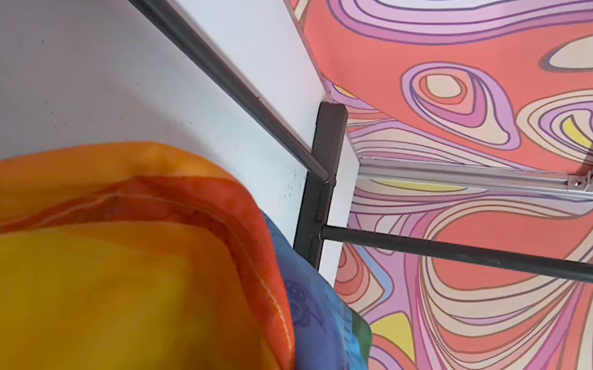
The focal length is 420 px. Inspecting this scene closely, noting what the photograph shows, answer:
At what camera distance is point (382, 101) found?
30.78 inches

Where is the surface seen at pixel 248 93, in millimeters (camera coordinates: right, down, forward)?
(-50, -86, 452)

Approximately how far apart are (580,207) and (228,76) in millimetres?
754

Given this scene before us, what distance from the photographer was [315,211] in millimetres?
661

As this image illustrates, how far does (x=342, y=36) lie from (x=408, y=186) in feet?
1.365

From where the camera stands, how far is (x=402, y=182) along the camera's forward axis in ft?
3.178

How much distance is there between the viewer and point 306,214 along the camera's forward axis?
2.170ft

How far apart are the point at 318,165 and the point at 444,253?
215 mm

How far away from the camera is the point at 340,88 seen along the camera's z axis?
771 millimetres

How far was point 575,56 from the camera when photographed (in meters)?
0.597

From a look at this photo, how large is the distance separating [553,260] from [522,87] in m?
0.264

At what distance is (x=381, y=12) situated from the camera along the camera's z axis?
23.67 inches

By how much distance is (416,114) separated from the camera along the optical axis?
0.795 metres

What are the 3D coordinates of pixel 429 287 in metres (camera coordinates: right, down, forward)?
(0.274, 0.201, 0.862)

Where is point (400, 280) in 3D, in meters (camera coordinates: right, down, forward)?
(0.221, 0.195, 0.889)

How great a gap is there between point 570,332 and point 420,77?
1.661 ft

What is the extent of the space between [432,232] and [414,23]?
0.444 metres

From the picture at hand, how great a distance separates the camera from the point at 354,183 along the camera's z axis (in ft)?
3.044
